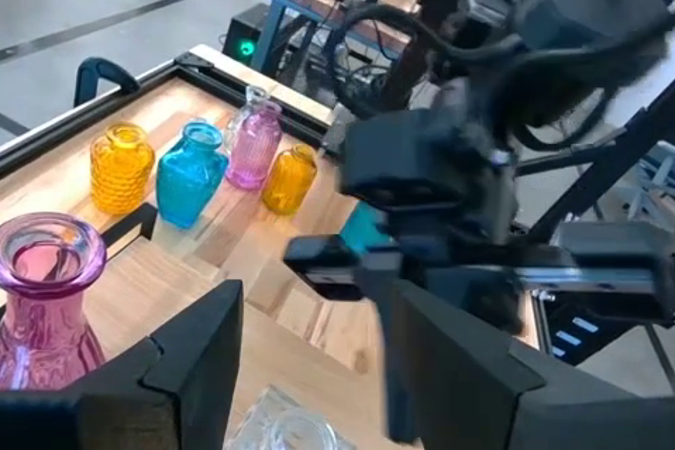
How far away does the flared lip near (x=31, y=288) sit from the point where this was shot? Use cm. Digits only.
12.8
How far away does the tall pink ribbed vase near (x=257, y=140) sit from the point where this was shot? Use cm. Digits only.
64.7
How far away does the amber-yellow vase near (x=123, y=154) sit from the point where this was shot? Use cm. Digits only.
51.3
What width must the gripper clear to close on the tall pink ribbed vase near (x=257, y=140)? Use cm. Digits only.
5.7
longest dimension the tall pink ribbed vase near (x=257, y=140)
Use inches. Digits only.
5.3
